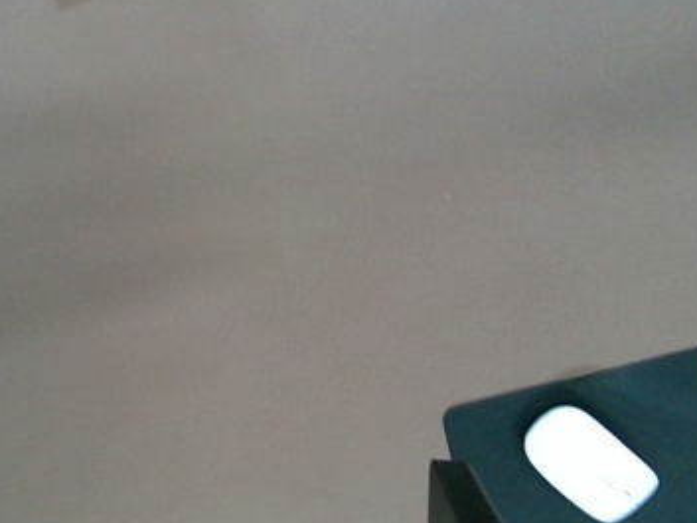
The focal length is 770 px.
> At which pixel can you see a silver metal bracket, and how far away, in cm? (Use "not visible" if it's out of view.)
not visible
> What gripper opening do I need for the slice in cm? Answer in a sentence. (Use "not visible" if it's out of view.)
not visible
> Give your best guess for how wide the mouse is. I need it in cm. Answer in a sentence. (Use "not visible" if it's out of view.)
A gripper closing on the mouse needs an opening of about 5.6 cm.
